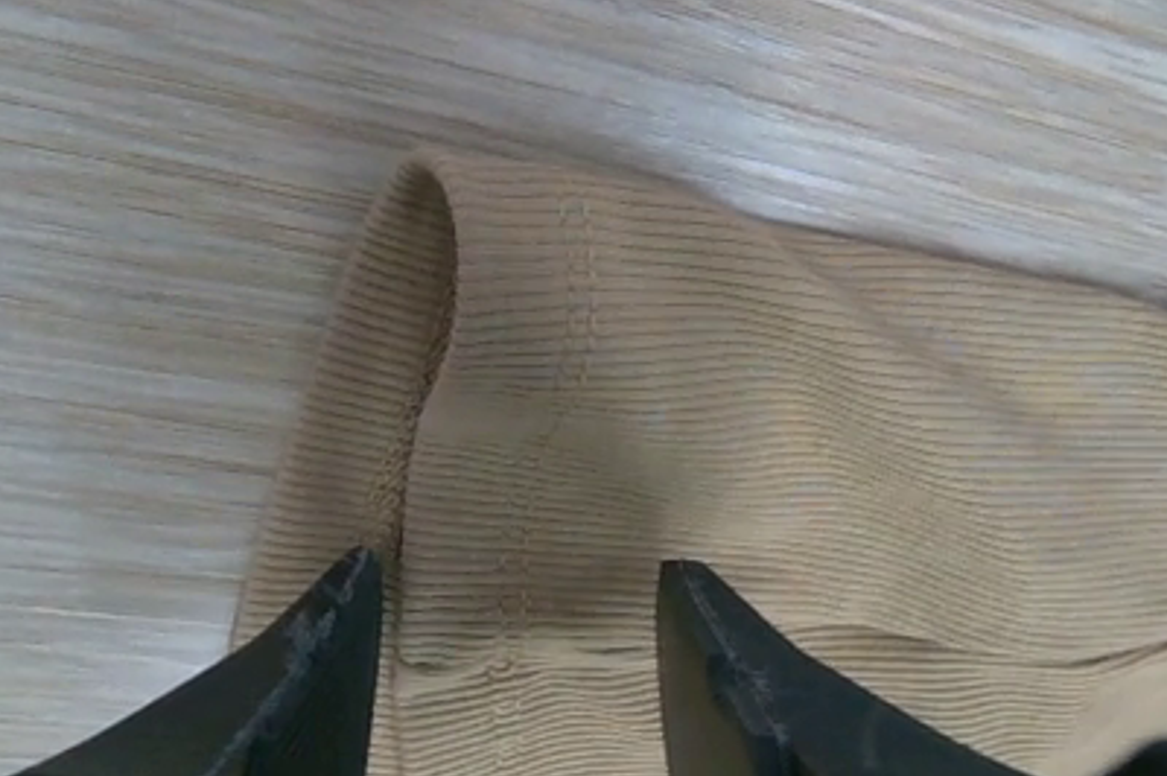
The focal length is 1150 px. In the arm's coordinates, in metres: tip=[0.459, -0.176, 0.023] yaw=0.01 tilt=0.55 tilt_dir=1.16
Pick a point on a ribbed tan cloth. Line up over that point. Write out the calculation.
Ribbed tan cloth: pixel (1083, 520)
Where the gripper would land: (518, 563)
Error right in the picture ≈ 0.087 m
Error up in the picture ≈ -0.003 m
Picture right, in the arm's axes = (cos(yaw), sin(yaw)) = (cos(0.01), sin(0.01)) = (1.000, 0.010)
Picture up, in the arm's axes = (-sin(yaw), cos(yaw)) = (-0.010, 1.000)
Move = error right × picture right + error up × picture up = 0.087 × (1.000, 0.010) + (-0.003) × (-0.010, 1.000) = (0.087, -0.002) m
Target = tip + move = (0.459, -0.176) + (0.087, -0.002) = (0.546, -0.178) m
Length of the move = √(0.087² + (-0.002)²) = 0.087 m
Already lined up (within 0.02 m)? 0.087 ≥ 0.02, so no
